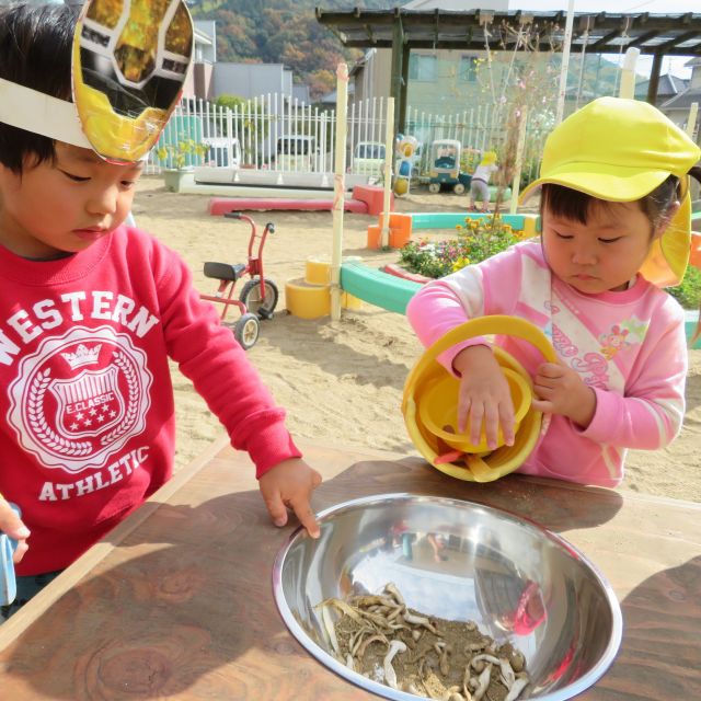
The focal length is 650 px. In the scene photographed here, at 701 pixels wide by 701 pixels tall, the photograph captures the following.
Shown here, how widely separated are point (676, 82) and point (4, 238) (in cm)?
3518

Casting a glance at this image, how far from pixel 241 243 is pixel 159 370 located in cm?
654

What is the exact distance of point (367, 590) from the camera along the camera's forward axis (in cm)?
93

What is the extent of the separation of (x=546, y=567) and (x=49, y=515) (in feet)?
2.58

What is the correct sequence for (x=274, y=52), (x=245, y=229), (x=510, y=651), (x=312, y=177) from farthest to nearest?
(x=274, y=52) > (x=312, y=177) > (x=245, y=229) > (x=510, y=651)

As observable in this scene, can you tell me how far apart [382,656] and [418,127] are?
16.5 metres

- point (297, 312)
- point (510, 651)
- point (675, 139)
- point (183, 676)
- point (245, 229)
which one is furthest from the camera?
point (245, 229)

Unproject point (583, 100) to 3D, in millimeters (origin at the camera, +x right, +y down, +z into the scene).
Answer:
(5985, -6436, 16594)

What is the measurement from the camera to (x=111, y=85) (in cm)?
81

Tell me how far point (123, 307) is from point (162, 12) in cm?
48

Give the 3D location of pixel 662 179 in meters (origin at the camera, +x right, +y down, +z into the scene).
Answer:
(0.49, -0.27, 1.01)

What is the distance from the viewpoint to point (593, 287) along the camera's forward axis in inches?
46.8

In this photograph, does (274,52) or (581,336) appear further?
(274,52)

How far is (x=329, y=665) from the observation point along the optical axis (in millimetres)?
660

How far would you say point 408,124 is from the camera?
16.1m

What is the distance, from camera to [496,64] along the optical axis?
19.5 m

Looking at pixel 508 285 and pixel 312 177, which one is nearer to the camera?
pixel 508 285

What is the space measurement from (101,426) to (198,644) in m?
0.52

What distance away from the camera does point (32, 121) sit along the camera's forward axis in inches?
32.2

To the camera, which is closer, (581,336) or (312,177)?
(581,336)

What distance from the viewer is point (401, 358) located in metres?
4.13

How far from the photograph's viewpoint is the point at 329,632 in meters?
0.81

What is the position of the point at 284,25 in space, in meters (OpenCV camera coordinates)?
(-5.85, -28.68, 57.00)
